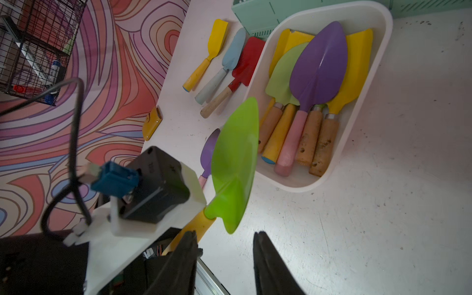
How far are the fingers' ends from the storage box seen at (375, 63)? Roughly is fine. Say it as you would aloud.
Twenty-four centimetres
